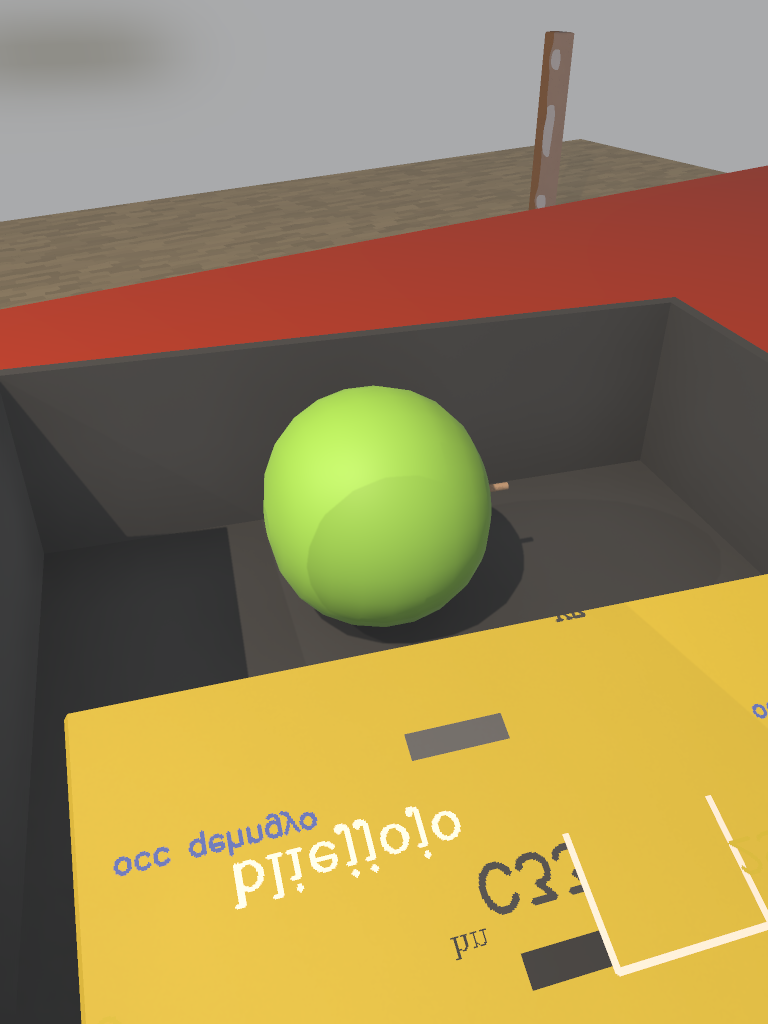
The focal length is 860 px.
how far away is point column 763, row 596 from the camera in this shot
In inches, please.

7.8

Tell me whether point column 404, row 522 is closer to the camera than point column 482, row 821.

No

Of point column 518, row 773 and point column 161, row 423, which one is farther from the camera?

point column 161, row 423

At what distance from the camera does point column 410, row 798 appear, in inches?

6.4

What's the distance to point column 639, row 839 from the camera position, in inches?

6.3

